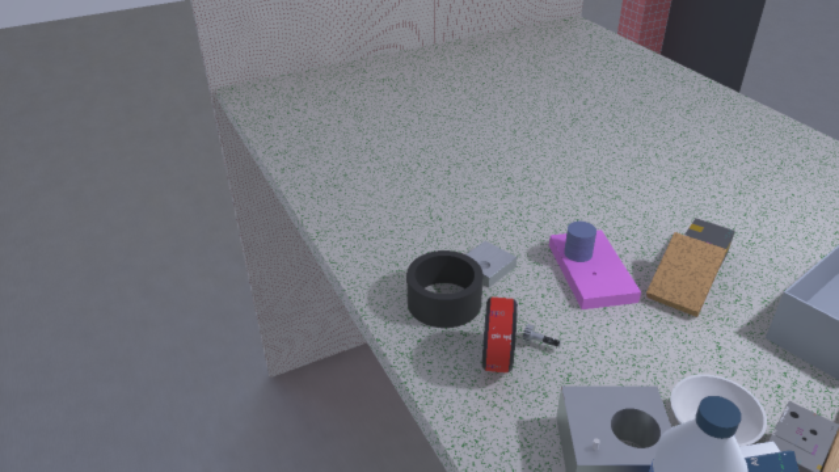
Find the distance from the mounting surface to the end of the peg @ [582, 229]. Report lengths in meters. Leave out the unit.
0.04

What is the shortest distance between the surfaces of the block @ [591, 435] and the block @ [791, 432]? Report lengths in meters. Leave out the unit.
0.08

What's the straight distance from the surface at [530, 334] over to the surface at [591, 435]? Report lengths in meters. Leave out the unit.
0.18

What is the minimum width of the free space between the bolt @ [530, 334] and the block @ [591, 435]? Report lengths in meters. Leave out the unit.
0.09

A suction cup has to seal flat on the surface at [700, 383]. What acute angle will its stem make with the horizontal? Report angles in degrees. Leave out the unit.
30

